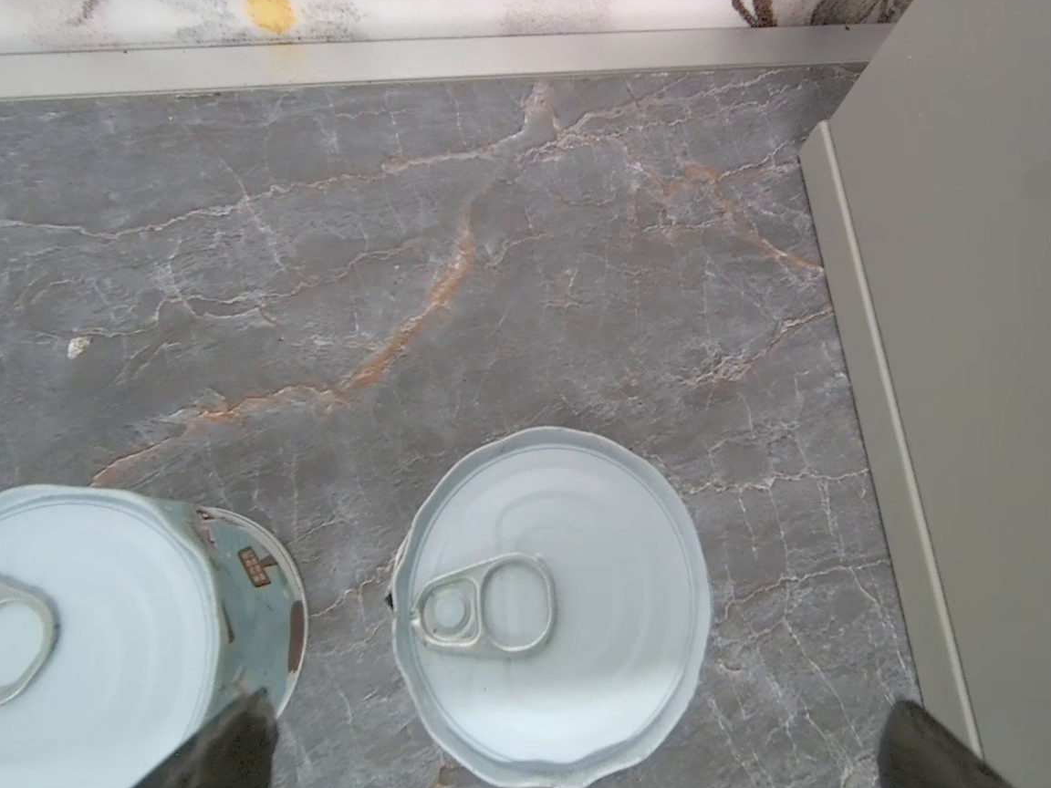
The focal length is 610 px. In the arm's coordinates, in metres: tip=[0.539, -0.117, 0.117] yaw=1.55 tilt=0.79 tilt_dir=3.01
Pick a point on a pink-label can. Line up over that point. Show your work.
Pink-label can: pixel (550, 606)
Where the gripper would land: (545, 684)
Gap right in the picture ≈ 0.001 m
Gap up in the picture ≈ 0.016 m
Picture right, in the arm's axes = (cos(yaw), sin(yaw)) = (cos(1.55), sin(1.55)) = (0.021, 1.000)
Picture up, in the arm's axes = (-sin(yaw), cos(yaw)) = (-1.000, 0.021)
Move = gap right × picture right + gap up × picture up = 0.001 × (0.021, 1.000) + 0.016 × (-1.000, 0.021) = (-0.016, 0.001) m
Goal = tip + move = (0.539, -0.117) + (-0.016, 0.001) = (0.523, -0.116) m
Length of the move = √((-0.016)² + 0.001²) = 0.016 m
Lined up before moving (within 0.02 m)? 0.016 < 0.02, so yes
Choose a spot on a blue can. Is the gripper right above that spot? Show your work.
Blue can: pixel (18, 688)
Where the gripper would land: (545, 684)
Gap right in the picture ≈ -0.110 m
Gap up in the picture ≈ 0.002 m
Picture right, in the arm's axes = (cos(yaw), sin(yaw)) = (cos(1.55), sin(1.55)) = (0.021, 1.000)
Picture up, in the arm's axes = (-sin(yaw), cos(yaw)) = (-1.000, 0.021)
Move = gap right × picture right + gap up × picture up = -0.110 × (0.021, 1.000) + 0.002 × (-1.000, 0.021) = (-0.004, -0.110) m
Goal = tip + move = (0.539, -0.117) + (-0.004, -0.110) = (0.535, -0.227) m
Length of the move = √((-0.004)² + (-0.110)²) = 0.110 m
Lined up (within 0.02 m)? 0.110 ≥ 0.02, so no
